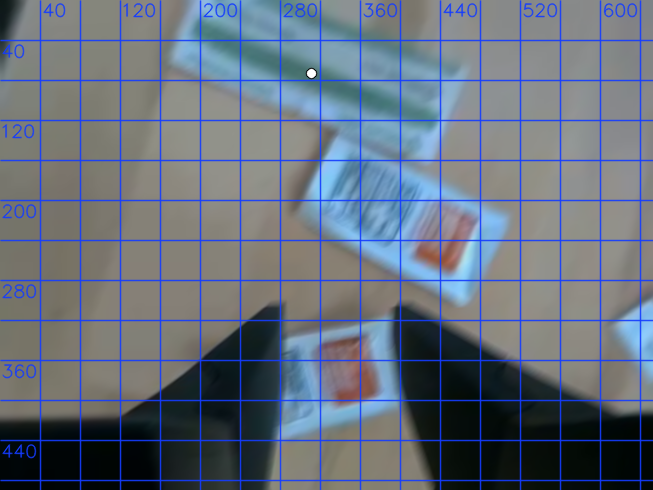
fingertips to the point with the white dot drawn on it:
7.8 cm
